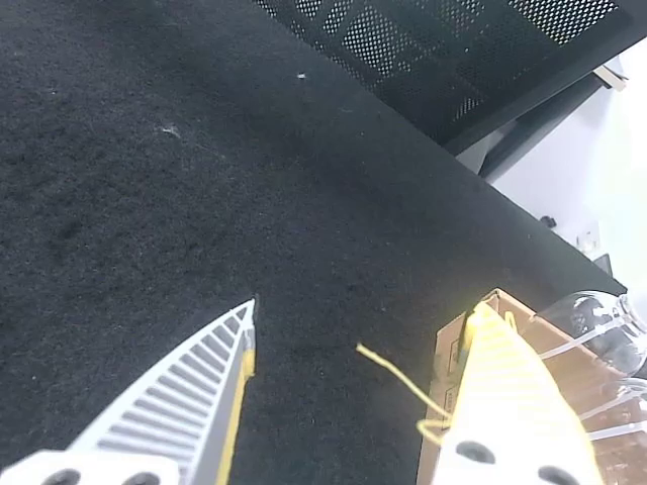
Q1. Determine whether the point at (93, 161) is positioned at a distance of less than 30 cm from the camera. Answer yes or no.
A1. Yes

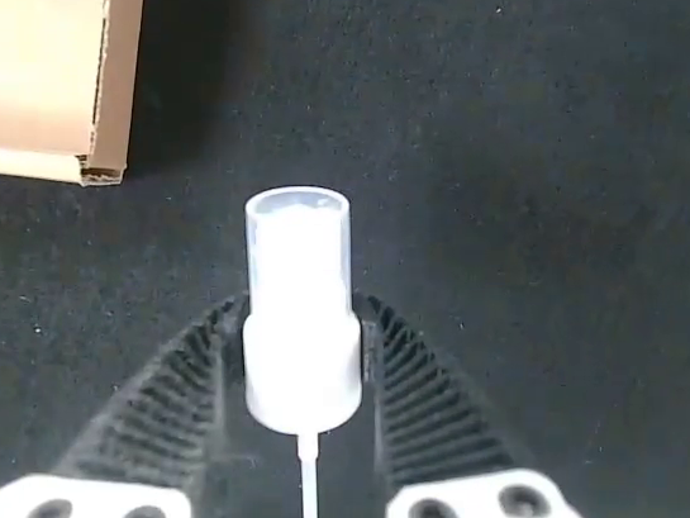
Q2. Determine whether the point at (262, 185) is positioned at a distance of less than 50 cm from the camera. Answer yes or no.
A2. Yes

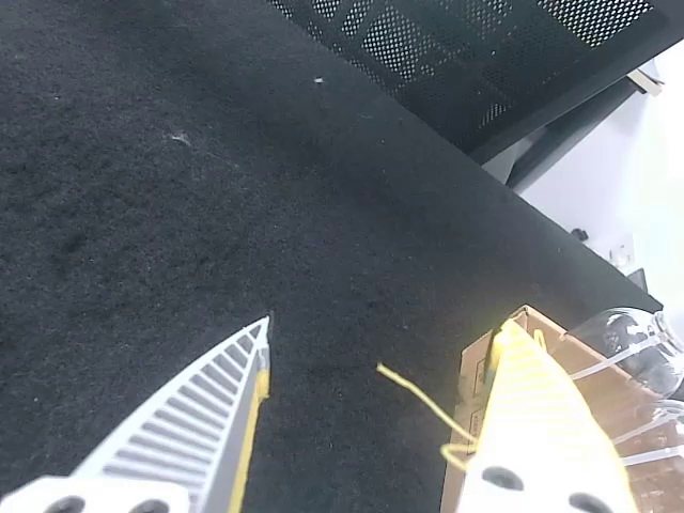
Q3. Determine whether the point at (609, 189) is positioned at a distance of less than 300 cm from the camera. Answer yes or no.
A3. Yes

